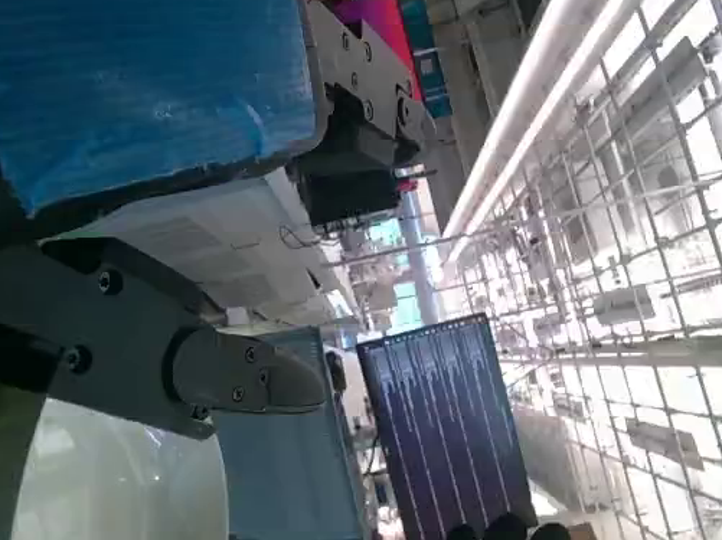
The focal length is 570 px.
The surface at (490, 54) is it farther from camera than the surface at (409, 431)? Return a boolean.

true

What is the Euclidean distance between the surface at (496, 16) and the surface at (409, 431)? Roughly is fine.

Around 4.9 m, point to point.

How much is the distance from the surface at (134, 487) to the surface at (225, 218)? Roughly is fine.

It comes to 1.5 m.

